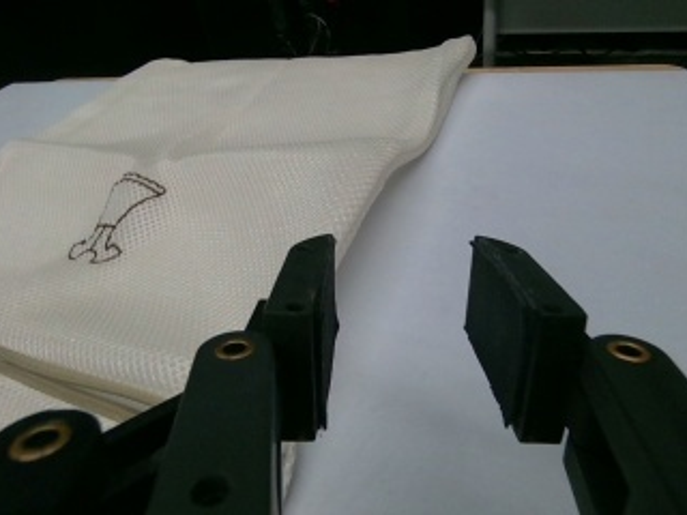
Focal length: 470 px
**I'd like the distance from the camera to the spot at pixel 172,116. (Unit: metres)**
In camera coordinates, the spot at pixel 172,116 has a depth of 0.430 metres.

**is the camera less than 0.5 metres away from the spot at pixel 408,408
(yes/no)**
yes

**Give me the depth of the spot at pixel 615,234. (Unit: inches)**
The depth of the spot at pixel 615,234 is 9.2 inches.

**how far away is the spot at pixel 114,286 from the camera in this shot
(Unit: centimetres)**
The camera is separated from the spot at pixel 114,286 by 27.5 centimetres.

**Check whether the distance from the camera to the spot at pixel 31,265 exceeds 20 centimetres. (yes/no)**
yes

